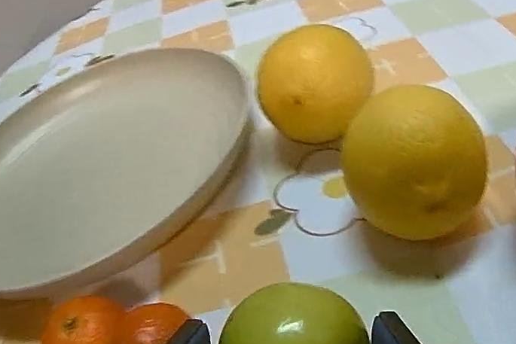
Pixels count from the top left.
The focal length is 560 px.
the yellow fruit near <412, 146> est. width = 5 cm.
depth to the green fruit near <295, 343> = 13 cm.
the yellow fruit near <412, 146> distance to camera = 19 cm.
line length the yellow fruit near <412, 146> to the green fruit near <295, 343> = 9 cm.
